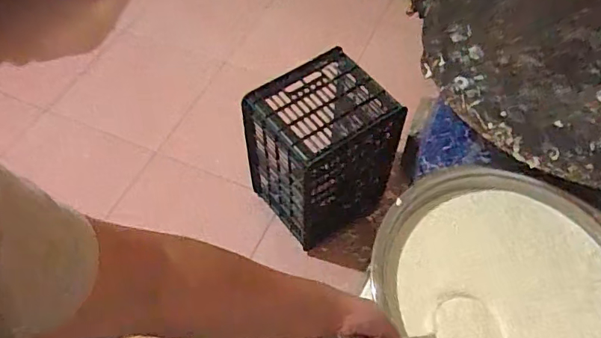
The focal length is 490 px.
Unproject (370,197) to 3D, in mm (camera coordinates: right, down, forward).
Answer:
(212, 87, 1484)

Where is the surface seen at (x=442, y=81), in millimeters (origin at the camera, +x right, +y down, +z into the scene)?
(264, -162, 913)

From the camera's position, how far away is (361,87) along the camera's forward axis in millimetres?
1294

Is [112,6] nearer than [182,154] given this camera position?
No

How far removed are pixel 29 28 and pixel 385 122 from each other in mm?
1494

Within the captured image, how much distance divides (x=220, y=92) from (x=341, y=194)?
724 mm

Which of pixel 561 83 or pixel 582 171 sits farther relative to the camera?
pixel 561 83

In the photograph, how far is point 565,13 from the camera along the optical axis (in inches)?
39.37

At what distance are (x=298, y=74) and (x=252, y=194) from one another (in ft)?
1.720

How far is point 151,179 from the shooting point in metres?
1.702

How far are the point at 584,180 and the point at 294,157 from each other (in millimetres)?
660

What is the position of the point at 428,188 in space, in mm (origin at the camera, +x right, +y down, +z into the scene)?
(221, 34, 845)

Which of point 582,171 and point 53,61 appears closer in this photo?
point 582,171

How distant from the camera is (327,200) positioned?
1.396 metres

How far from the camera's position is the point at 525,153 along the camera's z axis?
2.610 ft

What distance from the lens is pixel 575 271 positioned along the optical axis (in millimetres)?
764

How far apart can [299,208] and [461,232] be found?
2.147 ft

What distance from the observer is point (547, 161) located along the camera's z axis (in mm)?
781

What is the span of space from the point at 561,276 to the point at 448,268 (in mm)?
171

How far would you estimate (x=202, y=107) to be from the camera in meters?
1.846

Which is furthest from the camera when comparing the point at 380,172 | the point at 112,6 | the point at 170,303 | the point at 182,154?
the point at 112,6

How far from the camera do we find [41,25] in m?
1.907

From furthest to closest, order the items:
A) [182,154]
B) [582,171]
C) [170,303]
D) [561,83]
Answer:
[182,154]
[561,83]
[582,171]
[170,303]
